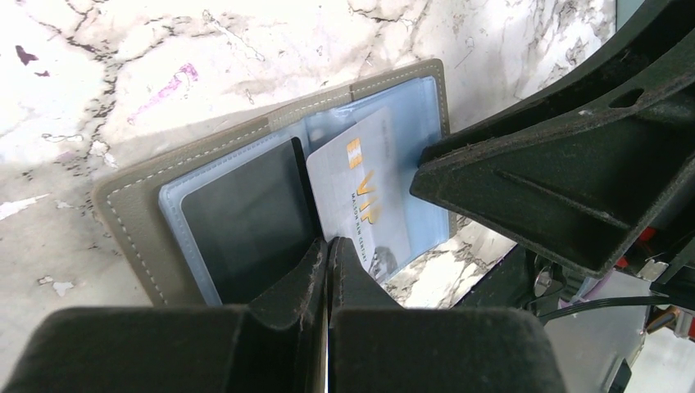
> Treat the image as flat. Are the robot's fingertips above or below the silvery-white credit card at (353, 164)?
The robot's fingertips appear below the silvery-white credit card at (353, 164) in the image.
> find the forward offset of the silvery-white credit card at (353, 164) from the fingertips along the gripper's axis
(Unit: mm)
Close to 30 millimetres.
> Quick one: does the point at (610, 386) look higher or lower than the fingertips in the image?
In the image, the point at (610, 386) appears lower than the fingertips.
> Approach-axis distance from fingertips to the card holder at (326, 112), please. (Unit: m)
0.040 metres more.
